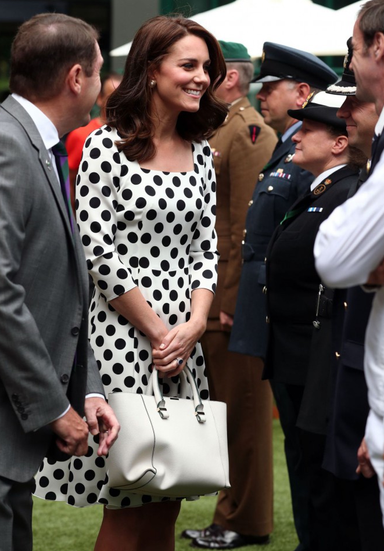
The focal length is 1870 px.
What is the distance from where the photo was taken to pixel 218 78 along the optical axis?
23.7ft

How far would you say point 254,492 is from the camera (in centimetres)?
857

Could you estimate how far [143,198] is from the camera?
6091mm

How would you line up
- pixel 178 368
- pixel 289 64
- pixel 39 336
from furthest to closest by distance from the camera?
pixel 289 64
pixel 178 368
pixel 39 336

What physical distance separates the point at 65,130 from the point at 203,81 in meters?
1.49

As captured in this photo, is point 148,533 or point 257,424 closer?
point 148,533

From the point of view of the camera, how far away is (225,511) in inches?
343

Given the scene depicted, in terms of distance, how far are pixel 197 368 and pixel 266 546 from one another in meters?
2.43

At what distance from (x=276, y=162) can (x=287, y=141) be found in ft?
0.34

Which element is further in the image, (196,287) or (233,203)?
(233,203)

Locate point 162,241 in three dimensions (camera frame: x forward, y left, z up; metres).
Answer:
(6.23, 0.10, 0.11)

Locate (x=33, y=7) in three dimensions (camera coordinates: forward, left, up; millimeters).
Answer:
(28566, 2420, 4095)

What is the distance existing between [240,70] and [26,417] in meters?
5.25

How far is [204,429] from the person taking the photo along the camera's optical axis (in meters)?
5.94

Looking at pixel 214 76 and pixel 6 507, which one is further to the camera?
pixel 214 76

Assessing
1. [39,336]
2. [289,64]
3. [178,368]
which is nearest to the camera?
[39,336]

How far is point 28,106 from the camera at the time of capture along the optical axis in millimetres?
4780

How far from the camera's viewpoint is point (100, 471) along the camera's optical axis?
19.8 ft

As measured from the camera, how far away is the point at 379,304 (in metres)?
4.33

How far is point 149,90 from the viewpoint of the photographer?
21.1ft

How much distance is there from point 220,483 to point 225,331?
2968 mm

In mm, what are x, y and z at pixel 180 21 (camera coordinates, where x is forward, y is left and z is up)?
(6447, 38, 874)

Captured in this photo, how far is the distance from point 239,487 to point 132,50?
2.83m
